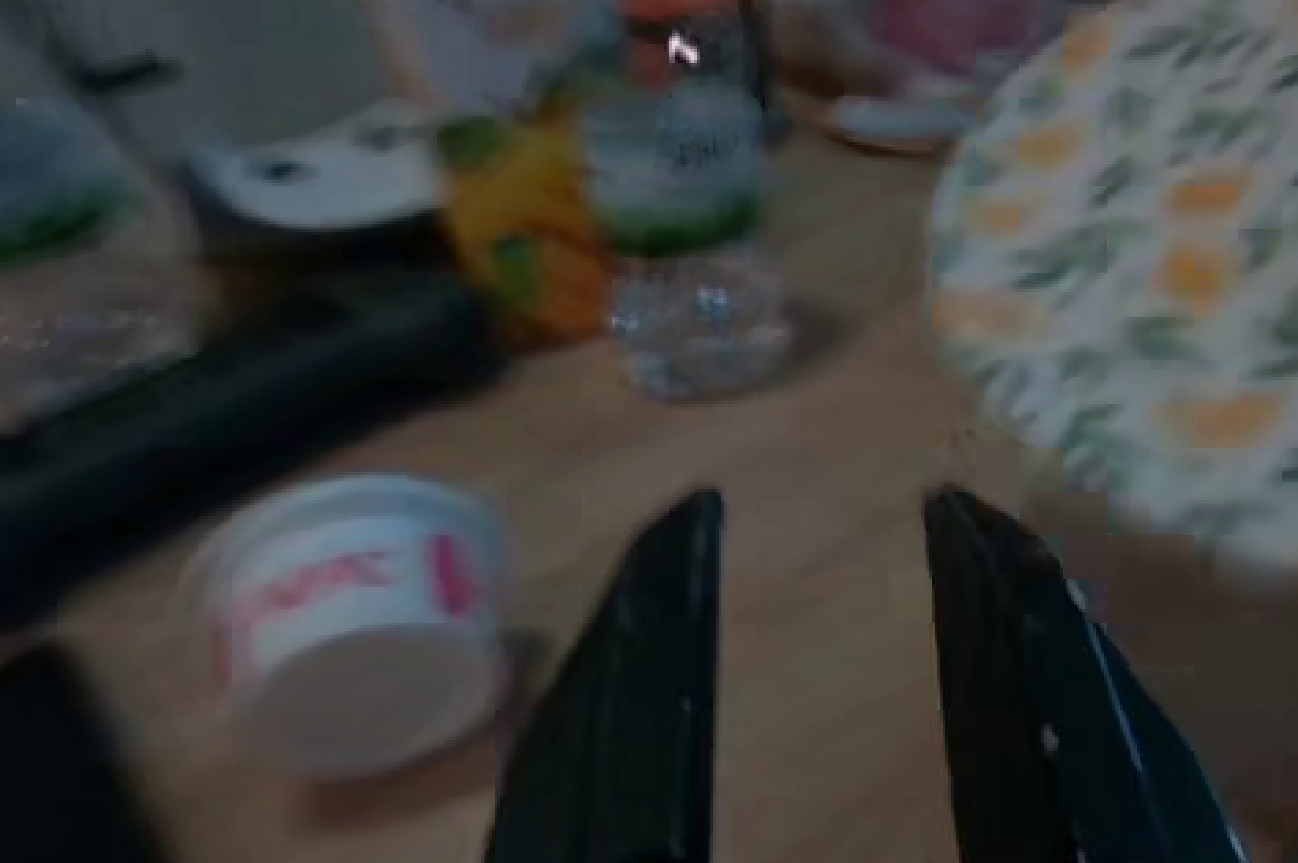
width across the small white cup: 64 millimeters.
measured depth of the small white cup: 221 millimeters.
